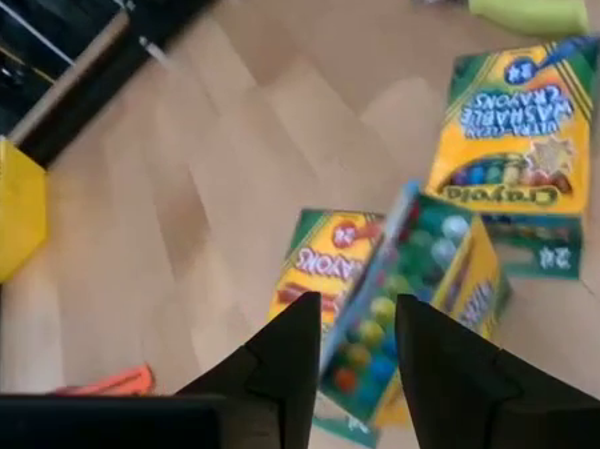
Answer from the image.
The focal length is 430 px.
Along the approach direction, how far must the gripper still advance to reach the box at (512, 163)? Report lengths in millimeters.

109 mm

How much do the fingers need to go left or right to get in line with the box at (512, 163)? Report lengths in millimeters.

right 83 mm

